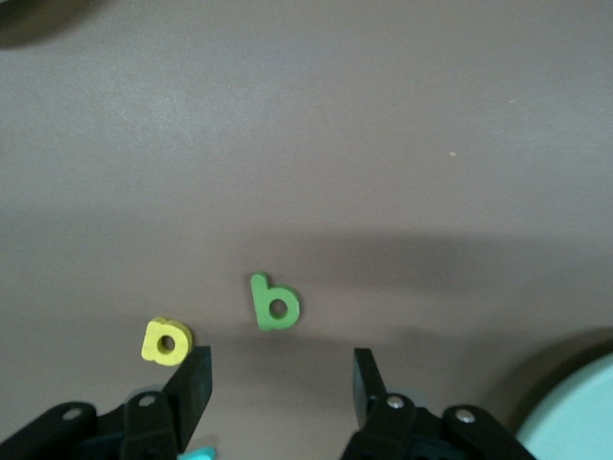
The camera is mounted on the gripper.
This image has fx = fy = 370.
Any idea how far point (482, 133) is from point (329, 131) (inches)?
My estimate is 3.2in.

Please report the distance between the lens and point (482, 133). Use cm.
I'd say 19.7cm.

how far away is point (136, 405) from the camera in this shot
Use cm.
Close to 11.1cm.

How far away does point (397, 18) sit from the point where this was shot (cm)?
I'd say 19.0cm.

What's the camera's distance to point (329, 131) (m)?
0.198m, roughly.

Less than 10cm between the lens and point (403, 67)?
No

